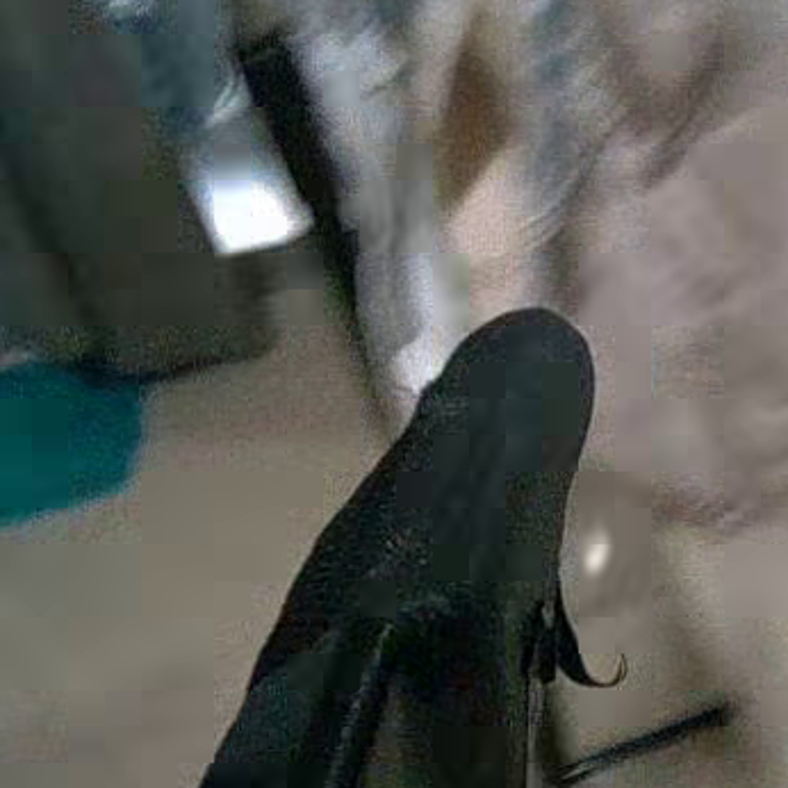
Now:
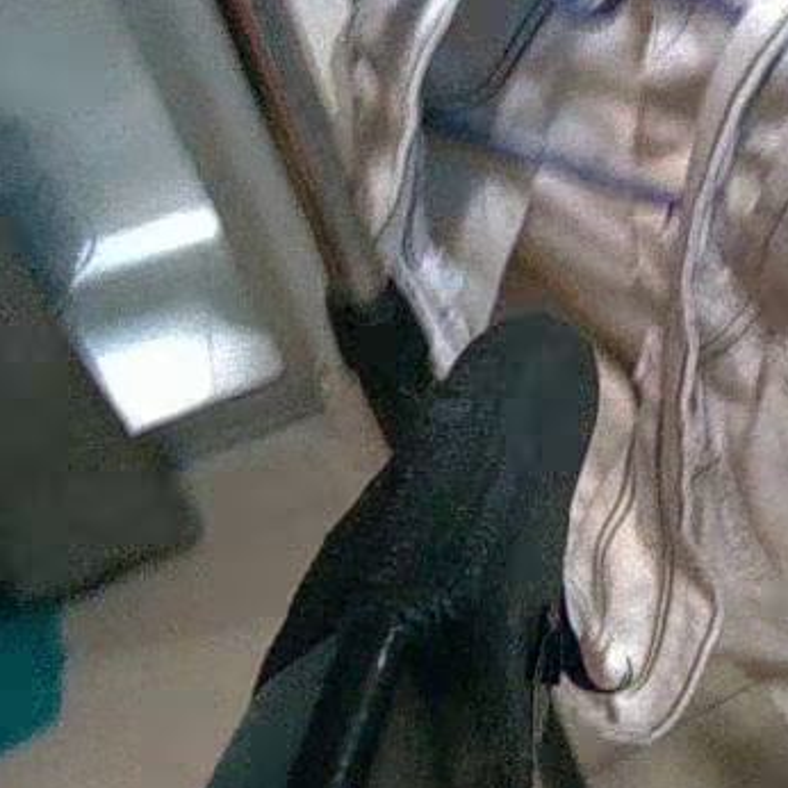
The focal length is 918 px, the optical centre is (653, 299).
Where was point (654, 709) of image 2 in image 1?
hidden
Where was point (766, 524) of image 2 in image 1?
hidden
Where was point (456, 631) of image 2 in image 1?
on the gripper
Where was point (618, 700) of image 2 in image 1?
hidden
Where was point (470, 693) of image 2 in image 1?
on the gripper
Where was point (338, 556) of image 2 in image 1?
on the gripper
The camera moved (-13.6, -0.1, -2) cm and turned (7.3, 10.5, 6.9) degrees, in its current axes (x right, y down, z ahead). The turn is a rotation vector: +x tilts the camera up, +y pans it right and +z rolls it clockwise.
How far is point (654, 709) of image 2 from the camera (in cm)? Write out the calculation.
Match in image 1: hidden, so can't triangulate
Depth by eye ~ 37.9 cm
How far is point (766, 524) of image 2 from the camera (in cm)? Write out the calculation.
Match in image 1: hidden, so can't triangulate
Depth by eye ~ 34.3 cm
